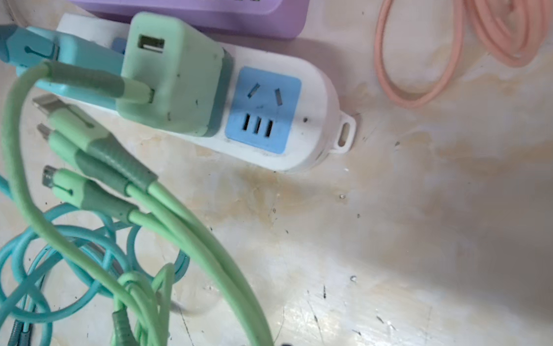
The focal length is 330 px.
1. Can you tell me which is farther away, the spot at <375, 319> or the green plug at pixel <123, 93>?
the spot at <375, 319>
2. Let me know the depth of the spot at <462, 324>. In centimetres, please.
15.2cm
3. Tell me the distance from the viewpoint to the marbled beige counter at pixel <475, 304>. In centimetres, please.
15.0cm
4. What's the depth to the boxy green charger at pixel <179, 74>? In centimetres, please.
13.0cm
